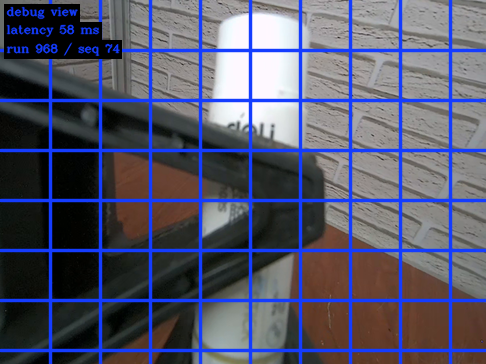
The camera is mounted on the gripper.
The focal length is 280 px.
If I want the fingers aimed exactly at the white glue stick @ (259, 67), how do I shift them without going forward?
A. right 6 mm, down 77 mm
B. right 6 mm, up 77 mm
B.
